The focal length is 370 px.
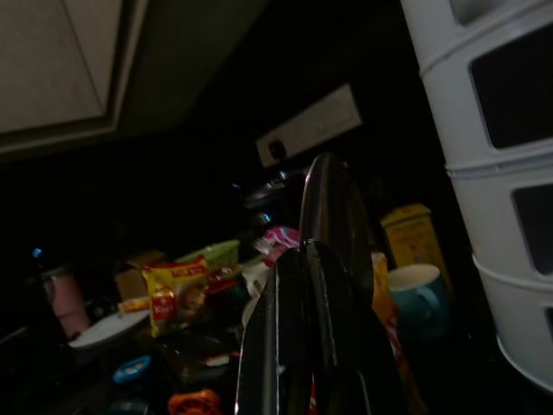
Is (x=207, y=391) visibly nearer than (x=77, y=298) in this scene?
Yes

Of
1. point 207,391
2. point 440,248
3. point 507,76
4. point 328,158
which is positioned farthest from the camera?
point 440,248

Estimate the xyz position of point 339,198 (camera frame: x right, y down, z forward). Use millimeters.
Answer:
(28, -4, 162)

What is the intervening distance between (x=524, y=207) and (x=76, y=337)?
1085 mm

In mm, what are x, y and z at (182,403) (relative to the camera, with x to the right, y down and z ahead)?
(-95, 198, 367)

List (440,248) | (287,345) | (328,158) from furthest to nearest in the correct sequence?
(440,248) > (328,158) > (287,345)

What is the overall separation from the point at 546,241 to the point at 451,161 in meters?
0.091

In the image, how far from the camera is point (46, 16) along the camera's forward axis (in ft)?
2.971

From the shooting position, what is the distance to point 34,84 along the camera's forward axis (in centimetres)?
88.9

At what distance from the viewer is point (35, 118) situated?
2.924 feet

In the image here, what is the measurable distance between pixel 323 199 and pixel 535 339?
26.1cm

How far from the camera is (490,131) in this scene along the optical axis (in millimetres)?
264

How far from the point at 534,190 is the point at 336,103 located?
48.2 centimetres

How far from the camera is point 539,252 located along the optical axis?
0.269 metres

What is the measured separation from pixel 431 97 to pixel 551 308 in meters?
0.185

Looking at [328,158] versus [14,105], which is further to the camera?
[14,105]

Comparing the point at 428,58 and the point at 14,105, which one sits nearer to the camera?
the point at 428,58

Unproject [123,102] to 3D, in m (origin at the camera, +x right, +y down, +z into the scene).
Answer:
(-0.360, -0.247, 0.846)

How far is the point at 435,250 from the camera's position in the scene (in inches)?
19.36

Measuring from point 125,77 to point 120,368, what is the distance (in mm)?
541

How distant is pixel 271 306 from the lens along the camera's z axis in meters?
0.079

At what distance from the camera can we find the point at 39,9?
0.898 meters

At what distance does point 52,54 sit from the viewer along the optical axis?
910mm
